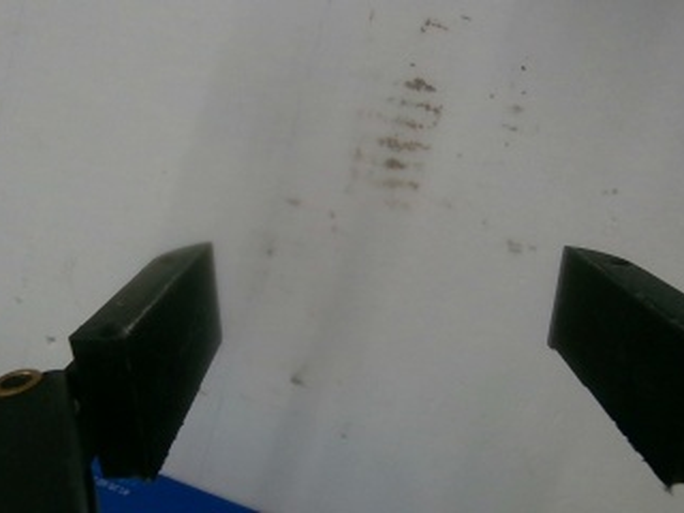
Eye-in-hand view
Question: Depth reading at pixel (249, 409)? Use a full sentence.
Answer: In this image, the depth of pixel (249, 409) is roughly 27.4 cm.

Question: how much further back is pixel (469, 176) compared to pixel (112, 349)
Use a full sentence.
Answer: From the camera, pixel (469, 176) is more distant than pixel (112, 349) by 19.0 cm.

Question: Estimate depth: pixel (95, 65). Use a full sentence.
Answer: In this image, the depth of pixel (95, 65) is roughly 27.1 cm.

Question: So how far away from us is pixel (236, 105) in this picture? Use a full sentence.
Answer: Pixel (236, 105) lies at roughly 26.5 cm from the camera.

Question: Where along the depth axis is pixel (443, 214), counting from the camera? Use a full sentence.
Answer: In this image, the depth of pixel (443, 214) is roughly 25.8 cm.

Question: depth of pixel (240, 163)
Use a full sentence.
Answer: The estimated depth of pixel (240, 163) from the camera is 26.7 cm.

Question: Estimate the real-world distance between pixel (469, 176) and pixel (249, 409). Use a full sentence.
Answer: Pixel (249, 409) lies at a distance from pixel (469, 176) of about 18.4 cm.

